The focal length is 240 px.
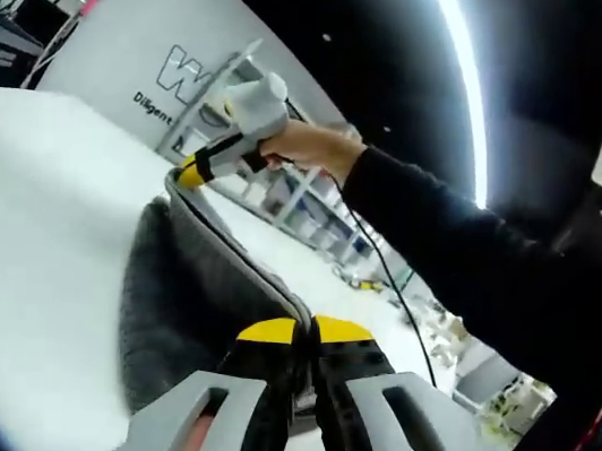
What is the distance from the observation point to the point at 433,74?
6.072 feet

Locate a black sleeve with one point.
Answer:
[469, 257]

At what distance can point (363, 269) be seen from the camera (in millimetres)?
4893

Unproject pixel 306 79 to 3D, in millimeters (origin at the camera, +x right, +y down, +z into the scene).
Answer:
(69, -1987, 2845)

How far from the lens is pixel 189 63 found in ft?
6.349

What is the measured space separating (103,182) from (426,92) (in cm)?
295.7

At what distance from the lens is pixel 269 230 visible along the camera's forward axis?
112.9 centimetres

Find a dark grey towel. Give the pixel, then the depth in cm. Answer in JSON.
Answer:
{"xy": [180, 291], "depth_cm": 21.8}

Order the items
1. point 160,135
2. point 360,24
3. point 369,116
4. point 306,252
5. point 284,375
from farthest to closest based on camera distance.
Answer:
point 369,116, point 160,135, point 360,24, point 306,252, point 284,375

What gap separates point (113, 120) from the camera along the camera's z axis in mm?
1713

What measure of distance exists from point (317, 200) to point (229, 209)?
3.106m

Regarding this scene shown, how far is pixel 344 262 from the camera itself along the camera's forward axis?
4.213m

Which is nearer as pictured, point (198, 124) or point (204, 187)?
point (204, 187)

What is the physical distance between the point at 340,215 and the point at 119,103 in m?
3.215

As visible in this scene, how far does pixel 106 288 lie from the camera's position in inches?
5.49

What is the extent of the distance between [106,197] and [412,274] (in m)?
2.324

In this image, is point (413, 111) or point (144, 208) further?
point (413, 111)

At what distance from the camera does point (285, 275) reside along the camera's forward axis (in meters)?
0.574

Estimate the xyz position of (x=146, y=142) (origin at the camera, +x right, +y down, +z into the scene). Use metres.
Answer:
(-1.657, -0.852, 2.064)

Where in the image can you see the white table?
(26,234)
